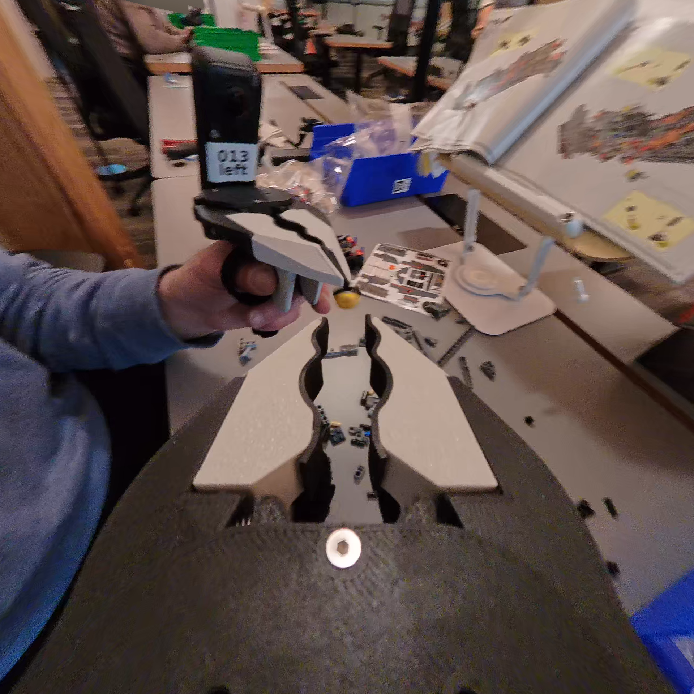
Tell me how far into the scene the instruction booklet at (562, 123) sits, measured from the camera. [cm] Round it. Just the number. 34
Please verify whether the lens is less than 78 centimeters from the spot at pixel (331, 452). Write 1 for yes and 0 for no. 1
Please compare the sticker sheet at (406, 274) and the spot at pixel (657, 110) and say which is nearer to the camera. spot at pixel (657, 110)
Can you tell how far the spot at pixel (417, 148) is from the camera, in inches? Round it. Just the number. 20
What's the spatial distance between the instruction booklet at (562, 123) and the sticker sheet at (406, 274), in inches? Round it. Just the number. 11
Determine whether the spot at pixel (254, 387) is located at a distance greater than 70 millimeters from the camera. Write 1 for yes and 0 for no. 1
